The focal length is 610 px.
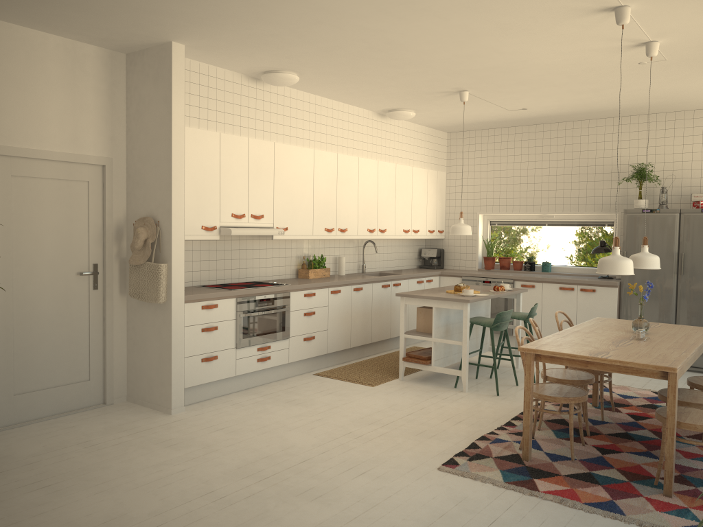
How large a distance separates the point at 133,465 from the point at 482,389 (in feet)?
10.6

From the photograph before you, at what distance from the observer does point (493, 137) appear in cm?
837

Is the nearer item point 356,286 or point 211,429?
point 211,429

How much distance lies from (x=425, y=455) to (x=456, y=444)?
323mm

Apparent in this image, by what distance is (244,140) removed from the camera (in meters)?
5.66

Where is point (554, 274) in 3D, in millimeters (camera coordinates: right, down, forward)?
(2637, 196, 7914)

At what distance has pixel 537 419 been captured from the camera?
4.74 meters

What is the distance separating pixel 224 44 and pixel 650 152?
5170 millimetres

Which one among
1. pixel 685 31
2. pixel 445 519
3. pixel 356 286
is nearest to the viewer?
pixel 445 519

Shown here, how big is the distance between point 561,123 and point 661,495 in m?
5.43

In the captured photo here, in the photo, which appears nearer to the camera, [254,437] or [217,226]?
[254,437]

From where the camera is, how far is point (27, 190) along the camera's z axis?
176 inches

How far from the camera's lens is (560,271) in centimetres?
802

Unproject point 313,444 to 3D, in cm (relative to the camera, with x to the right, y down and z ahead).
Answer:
(-26, 128, 419)

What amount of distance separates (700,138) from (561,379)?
4113mm

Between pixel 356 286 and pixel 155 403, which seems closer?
pixel 155 403

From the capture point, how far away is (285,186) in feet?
20.1

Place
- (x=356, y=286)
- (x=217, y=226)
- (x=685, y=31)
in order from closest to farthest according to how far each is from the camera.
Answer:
1. (x=685, y=31)
2. (x=217, y=226)
3. (x=356, y=286)

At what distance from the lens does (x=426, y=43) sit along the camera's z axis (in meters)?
4.62

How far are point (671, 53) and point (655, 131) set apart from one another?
2602 mm

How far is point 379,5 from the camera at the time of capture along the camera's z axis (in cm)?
384

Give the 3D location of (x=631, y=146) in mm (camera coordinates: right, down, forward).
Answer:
(3365, -1354, 7323)

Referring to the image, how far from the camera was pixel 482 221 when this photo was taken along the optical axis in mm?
8615
